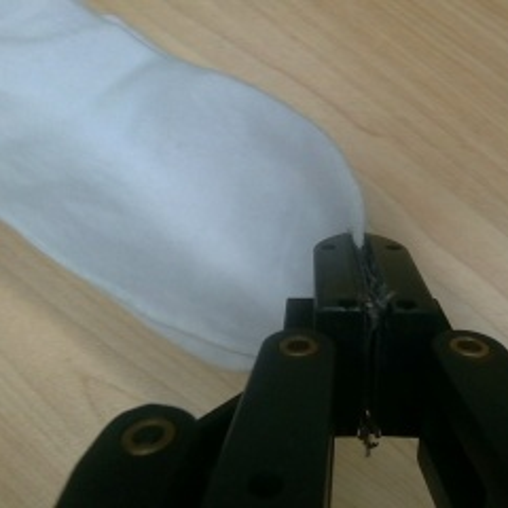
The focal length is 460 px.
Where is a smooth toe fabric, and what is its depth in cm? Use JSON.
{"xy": [125, 180], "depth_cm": 14.7}
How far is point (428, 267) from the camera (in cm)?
16.4
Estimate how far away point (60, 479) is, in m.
0.137
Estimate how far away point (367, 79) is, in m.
0.177
